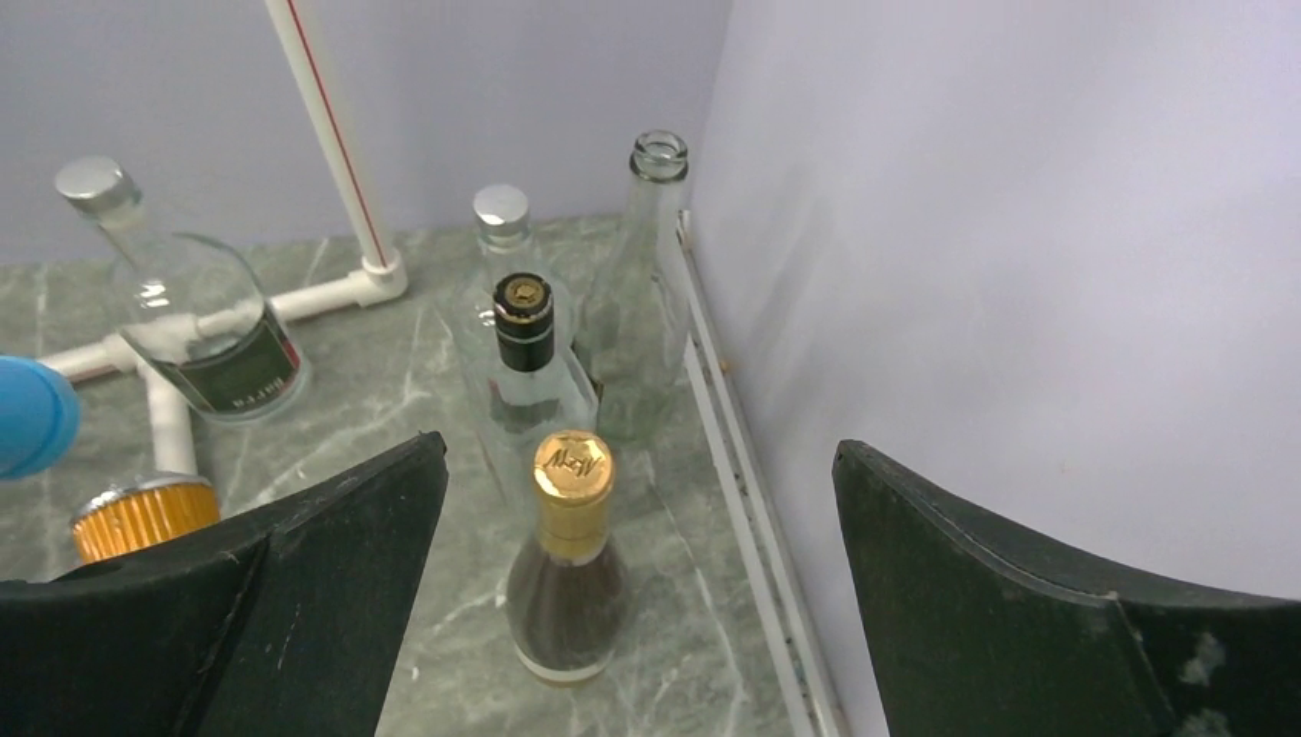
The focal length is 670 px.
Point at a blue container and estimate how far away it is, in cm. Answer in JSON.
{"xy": [39, 398], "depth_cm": 15.5}
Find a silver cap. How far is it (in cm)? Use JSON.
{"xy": [97, 188], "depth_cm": 36.9}
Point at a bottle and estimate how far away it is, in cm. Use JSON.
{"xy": [201, 326], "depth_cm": 45.6}
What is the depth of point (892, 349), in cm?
40.7
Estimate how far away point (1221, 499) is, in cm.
22.7
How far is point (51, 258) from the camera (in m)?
0.614
